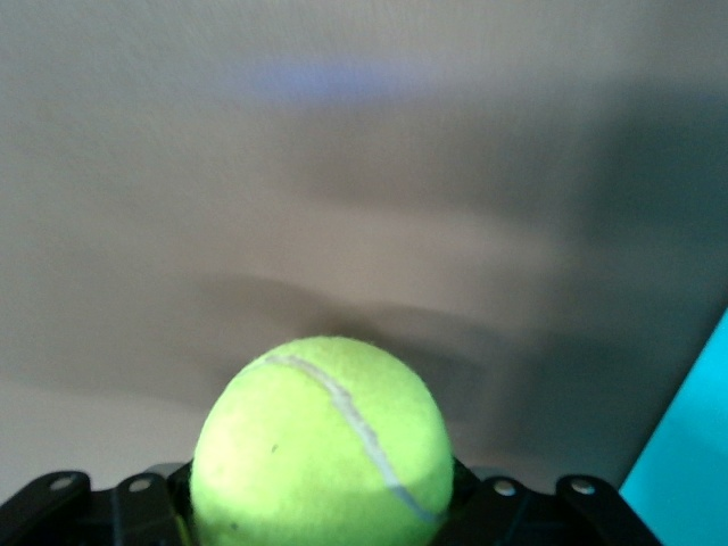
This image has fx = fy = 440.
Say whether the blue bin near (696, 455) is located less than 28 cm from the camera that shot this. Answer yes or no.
Yes
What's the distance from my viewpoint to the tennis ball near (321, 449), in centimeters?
9.5 cm
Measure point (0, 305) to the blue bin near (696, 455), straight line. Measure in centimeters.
23.5 cm
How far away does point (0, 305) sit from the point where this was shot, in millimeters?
152 mm
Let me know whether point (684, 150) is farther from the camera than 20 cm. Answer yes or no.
No
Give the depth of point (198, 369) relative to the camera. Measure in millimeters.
159 mm
